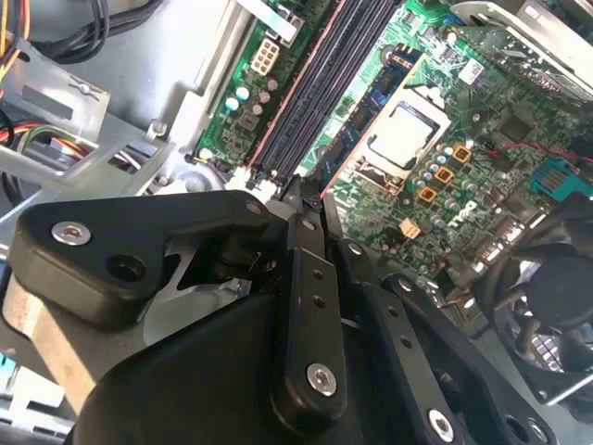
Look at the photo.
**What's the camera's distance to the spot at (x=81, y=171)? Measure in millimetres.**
189 mm.

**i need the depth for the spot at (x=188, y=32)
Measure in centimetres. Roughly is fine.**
Maybe 24 cm.

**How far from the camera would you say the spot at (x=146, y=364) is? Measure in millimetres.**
Somewhere near 58 mm.

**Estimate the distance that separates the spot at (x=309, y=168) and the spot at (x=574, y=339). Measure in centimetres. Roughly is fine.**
Close to 19 cm.

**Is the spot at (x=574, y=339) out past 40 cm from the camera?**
No

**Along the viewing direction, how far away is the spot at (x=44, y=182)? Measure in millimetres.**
The camera is 168 mm from the spot at (x=44, y=182).

